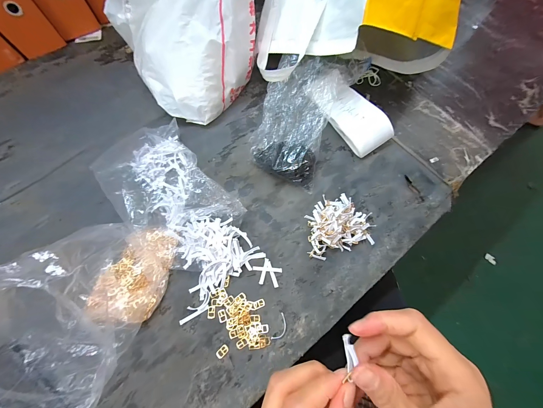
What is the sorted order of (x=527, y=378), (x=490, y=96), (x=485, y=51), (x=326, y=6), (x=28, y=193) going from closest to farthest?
(x=326, y=6)
(x=28, y=193)
(x=490, y=96)
(x=485, y=51)
(x=527, y=378)

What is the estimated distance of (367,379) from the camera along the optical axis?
0.467 ft

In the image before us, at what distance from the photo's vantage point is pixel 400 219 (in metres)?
0.43

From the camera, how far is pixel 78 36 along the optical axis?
0.59 metres

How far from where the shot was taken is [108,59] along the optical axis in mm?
572

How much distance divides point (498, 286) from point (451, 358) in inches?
53.87

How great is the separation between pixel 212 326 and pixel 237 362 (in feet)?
0.21

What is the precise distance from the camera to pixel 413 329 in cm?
15.0

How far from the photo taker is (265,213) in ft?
1.42

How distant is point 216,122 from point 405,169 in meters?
0.40

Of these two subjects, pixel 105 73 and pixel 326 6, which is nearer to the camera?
pixel 326 6

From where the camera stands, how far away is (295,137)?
0.42 meters

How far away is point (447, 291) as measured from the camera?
119.5 centimetres

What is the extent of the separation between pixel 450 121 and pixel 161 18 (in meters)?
0.61

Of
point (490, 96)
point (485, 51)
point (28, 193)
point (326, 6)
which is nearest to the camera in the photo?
point (326, 6)

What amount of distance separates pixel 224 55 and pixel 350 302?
1.682 feet

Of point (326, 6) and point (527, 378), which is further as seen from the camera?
point (527, 378)

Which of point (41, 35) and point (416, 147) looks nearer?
point (416, 147)

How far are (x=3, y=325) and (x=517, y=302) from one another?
165.8 cm

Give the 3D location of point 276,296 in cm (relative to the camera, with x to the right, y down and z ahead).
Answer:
(0.9, 15.3, 37.9)

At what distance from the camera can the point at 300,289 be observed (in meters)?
0.38

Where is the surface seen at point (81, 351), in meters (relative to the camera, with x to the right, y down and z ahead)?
(-0.218, 0.168, 0.262)

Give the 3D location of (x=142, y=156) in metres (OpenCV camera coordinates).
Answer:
(-0.255, -0.093, 0.451)
